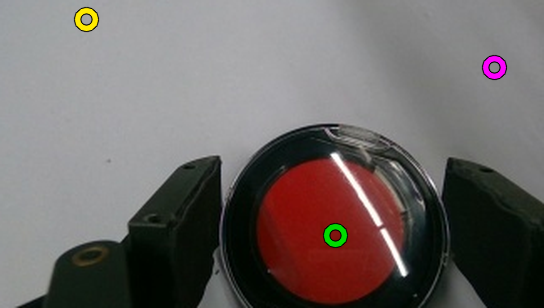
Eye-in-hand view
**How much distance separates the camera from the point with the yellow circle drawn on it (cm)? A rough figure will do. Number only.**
15

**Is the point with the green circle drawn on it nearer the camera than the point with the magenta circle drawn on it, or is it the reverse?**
point with the green circle drawn on it

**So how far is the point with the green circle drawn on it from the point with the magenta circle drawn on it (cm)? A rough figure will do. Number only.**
8

